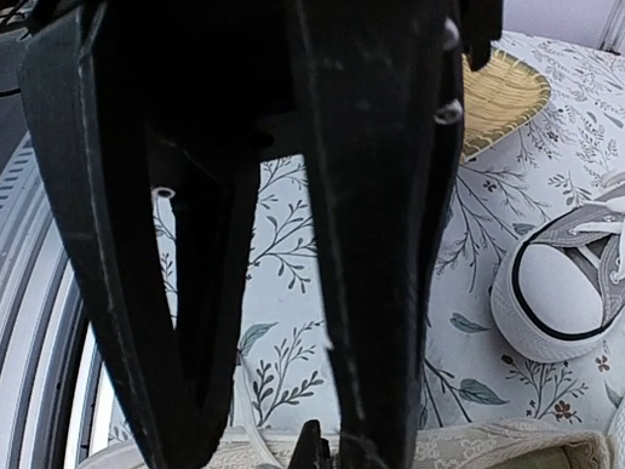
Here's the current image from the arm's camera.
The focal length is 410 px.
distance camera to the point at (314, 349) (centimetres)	23.1
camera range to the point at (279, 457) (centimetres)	15.1
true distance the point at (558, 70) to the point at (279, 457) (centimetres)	56.6
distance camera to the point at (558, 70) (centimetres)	46.5
